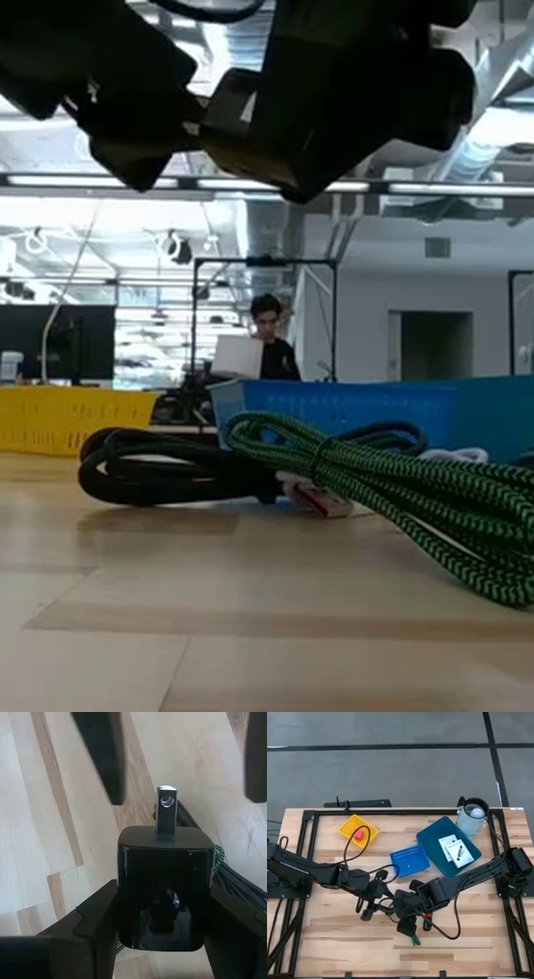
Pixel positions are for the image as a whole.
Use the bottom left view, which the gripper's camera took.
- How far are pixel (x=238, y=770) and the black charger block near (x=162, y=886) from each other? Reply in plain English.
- Best guess: 19 centimeters.
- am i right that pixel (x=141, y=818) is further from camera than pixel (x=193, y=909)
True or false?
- True
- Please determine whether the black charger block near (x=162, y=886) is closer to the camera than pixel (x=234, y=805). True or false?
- True
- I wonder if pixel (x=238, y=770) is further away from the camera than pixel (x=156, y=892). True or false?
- True
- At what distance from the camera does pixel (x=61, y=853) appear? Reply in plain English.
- Maybe 25 centimeters.
